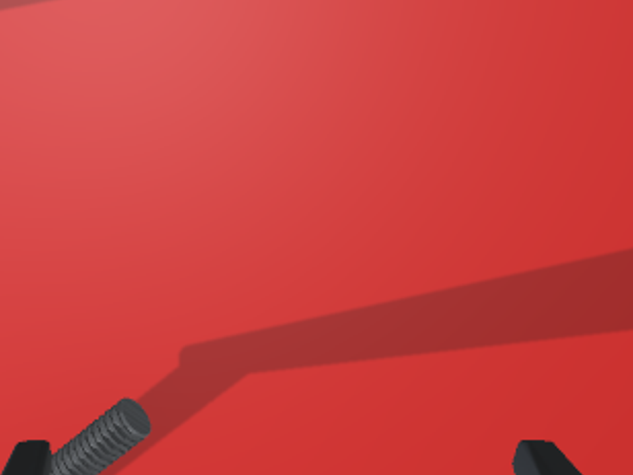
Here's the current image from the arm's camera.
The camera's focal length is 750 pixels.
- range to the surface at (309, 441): 152 millimeters
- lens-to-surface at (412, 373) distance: 149 millimeters
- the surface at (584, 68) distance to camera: 123 millimeters
